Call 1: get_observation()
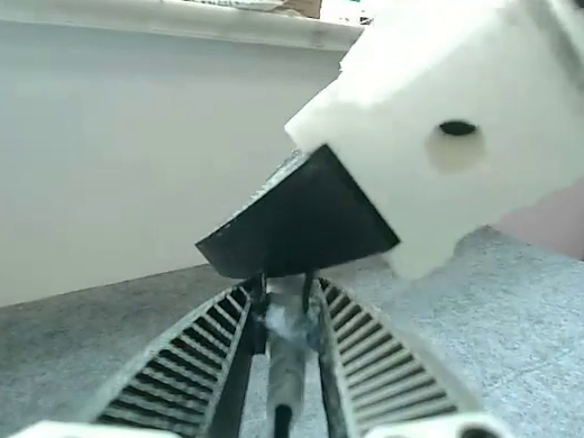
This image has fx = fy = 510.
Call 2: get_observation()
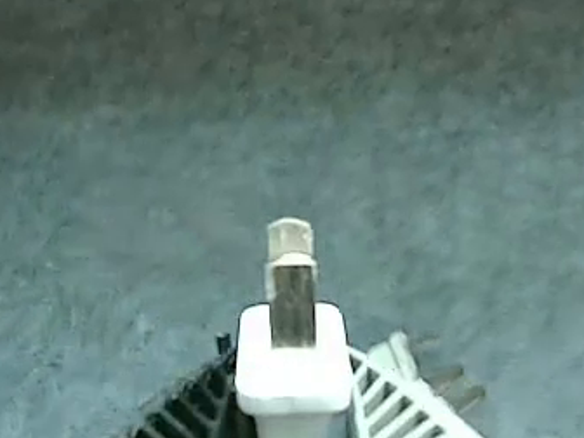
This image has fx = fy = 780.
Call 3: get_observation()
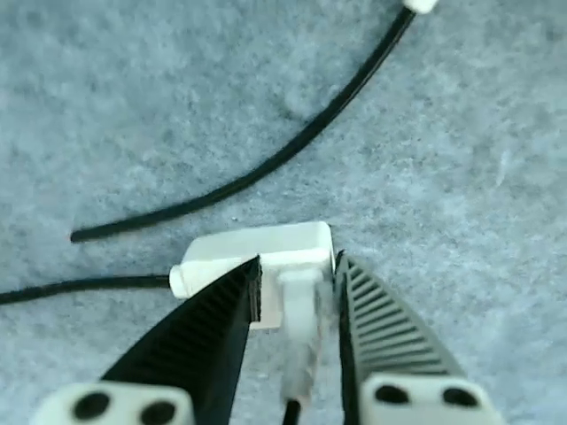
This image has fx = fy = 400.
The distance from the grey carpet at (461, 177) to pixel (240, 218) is 67 mm.
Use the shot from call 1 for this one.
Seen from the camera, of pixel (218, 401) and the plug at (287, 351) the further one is the plug at (287, 351).
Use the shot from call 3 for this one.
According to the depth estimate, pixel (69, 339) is 173 mm from the camera.
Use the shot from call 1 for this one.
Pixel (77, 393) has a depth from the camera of 341 mm.
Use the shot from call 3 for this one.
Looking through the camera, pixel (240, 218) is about 130 mm away.
